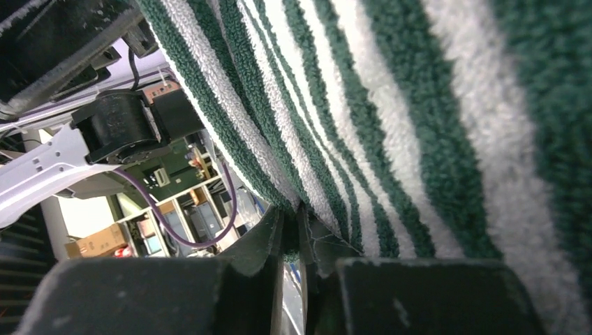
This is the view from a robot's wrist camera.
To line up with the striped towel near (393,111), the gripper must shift right.
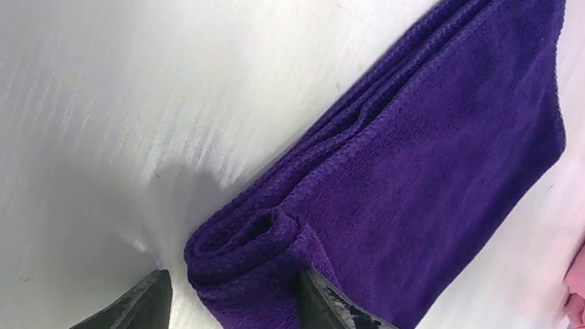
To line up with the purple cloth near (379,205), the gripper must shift right.
